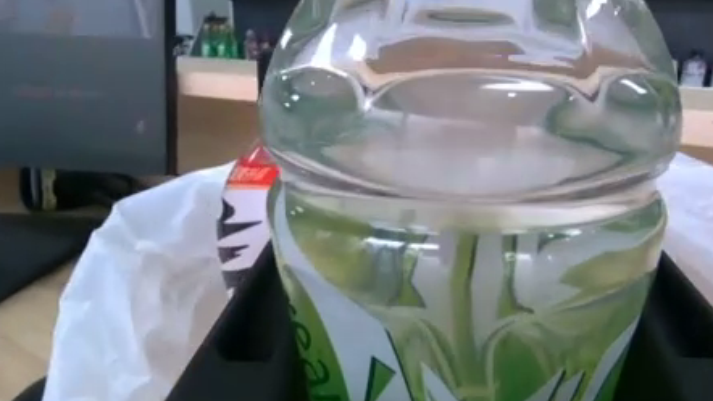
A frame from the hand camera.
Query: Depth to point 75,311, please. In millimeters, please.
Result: 212
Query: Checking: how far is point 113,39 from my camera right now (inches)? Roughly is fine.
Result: 17
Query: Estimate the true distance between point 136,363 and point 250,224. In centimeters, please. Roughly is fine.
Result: 8
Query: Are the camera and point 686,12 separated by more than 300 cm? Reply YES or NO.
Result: NO
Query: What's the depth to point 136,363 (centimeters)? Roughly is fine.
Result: 21
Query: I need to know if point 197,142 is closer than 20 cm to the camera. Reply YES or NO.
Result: NO
